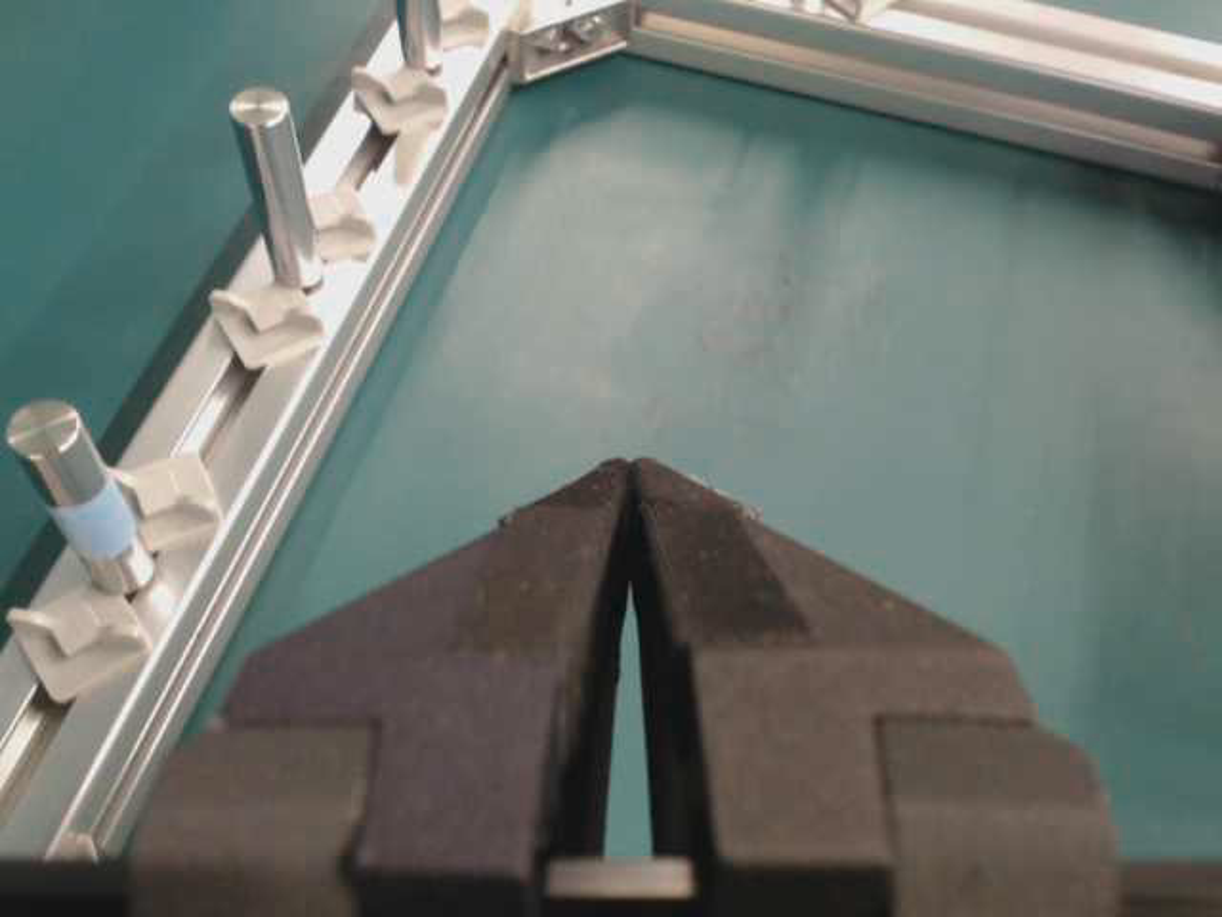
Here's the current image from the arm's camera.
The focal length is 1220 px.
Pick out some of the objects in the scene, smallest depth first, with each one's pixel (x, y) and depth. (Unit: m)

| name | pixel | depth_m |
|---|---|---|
| silver metal cylinder | [52, 440] | 0.195 |
| metal corner bracket | [75, 776] | 0.214 |
| beige plastic bracket | [86, 637] | 0.224 |
| silver metal cylinder | [264, 128] | 0.240 |
| beige plastic bracket | [176, 501] | 0.243 |
| beige plastic bracket | [270, 325] | 0.270 |

